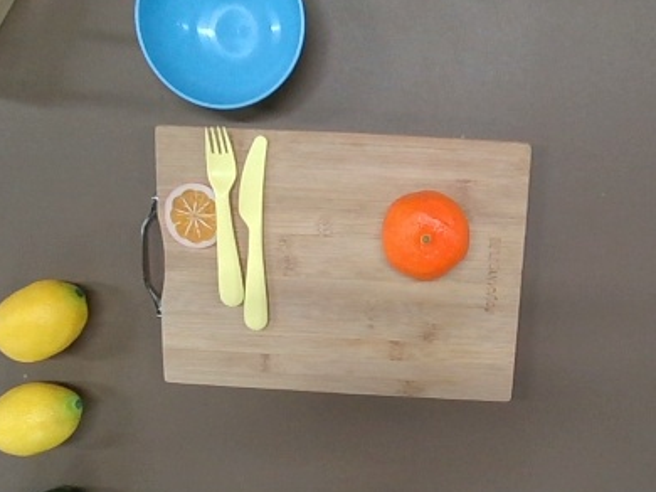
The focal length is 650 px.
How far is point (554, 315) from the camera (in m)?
0.610
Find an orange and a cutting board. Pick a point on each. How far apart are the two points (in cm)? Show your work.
Orange: pixel (426, 229), depth ≈ 52.6 cm
Cutting board: pixel (355, 327), depth ≈ 60.5 cm
Gap in the image plane ≈ 10.6 cm
Depth gap = 60.5 - 52.6 = 7.9 cm
Straight-line distance = √(gap in the image plane² + depth gap²) = √(10.6² + 7.9²) = 13.2 cm
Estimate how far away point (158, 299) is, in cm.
61.1
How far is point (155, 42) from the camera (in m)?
0.527
